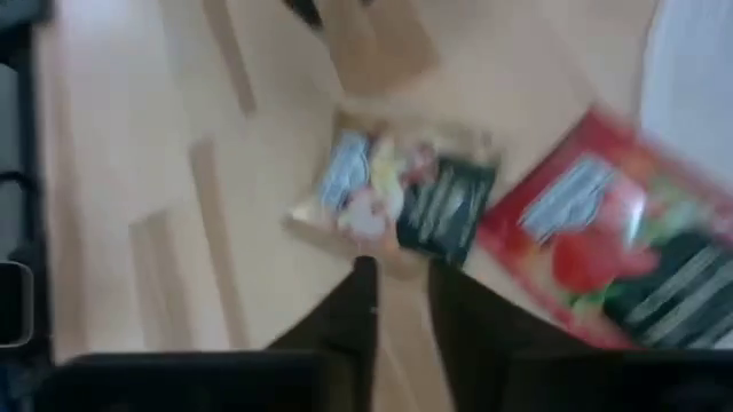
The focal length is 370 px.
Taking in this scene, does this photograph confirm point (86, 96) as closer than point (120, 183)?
No

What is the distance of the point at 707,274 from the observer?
0.393 feet

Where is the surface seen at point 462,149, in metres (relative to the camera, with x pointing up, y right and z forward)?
(0.024, 0.039, 0.154)

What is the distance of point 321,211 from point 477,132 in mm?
74

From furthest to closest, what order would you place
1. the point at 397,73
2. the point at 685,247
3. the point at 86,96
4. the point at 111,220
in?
the point at 86,96 > the point at 111,220 > the point at 397,73 > the point at 685,247

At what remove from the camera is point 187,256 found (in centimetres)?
17.7

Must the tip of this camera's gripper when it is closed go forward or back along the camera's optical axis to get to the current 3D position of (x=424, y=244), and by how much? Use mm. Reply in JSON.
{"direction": "forward", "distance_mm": 39}

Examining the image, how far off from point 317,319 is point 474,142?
0.111 metres

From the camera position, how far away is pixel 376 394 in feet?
0.454

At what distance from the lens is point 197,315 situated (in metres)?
0.167

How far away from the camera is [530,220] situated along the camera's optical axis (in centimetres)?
13.9

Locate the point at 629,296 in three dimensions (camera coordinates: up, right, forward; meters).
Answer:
(-0.030, 0.088, 0.124)

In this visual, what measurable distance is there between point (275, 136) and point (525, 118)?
11.3cm

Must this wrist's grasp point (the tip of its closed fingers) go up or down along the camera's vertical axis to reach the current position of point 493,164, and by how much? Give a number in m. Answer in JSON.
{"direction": "up", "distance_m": 0.036}

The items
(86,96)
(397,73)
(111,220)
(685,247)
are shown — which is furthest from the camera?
(86,96)

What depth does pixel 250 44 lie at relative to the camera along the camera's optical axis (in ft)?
0.663

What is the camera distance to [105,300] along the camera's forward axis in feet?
0.601

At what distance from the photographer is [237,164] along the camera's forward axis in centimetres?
18.3

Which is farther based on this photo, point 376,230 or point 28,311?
point 28,311

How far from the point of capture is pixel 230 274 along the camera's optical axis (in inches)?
6.63

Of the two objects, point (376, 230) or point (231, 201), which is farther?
point (231, 201)

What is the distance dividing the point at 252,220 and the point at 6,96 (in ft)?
0.723

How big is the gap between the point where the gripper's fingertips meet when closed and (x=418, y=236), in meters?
0.042

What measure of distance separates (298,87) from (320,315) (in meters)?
0.143

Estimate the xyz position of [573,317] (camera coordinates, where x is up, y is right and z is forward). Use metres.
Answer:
(-0.038, 0.070, 0.127)

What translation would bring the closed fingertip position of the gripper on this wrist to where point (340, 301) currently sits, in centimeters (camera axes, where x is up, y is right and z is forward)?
(-0.1, -1.6, -3.3)

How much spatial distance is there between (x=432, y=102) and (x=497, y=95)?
1.07 inches
